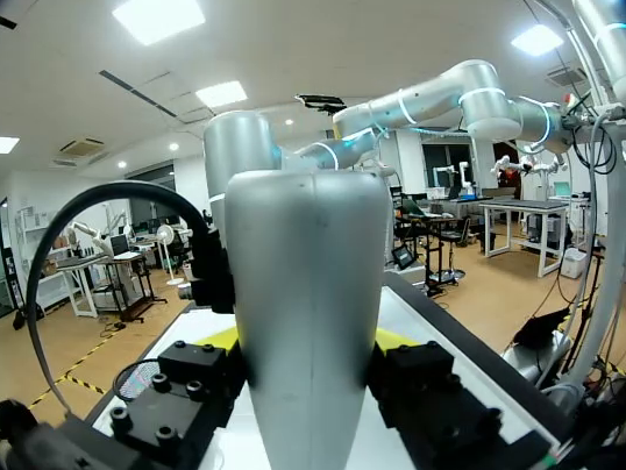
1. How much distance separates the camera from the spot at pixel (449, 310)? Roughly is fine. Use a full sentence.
The z-distance from the camera to the spot at pixel (449, 310) is 1.78m.
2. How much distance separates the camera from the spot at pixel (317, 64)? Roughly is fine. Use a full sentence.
The z-distance from the camera to the spot at pixel (317, 64) is 2.46m.
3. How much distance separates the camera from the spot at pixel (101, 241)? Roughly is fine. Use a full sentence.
The z-distance from the camera to the spot at pixel (101, 241) is 2.25m.
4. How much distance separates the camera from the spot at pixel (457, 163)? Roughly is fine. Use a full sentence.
The z-distance from the camera to the spot at pixel (457, 163) is 5.17m.
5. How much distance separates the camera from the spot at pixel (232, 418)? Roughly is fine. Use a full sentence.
The z-distance from the camera to the spot at pixel (232, 418) is 0.25m.
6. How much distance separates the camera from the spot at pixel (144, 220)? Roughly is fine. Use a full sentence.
The z-distance from the camera to the spot at pixel (144, 220) is 5.05m.
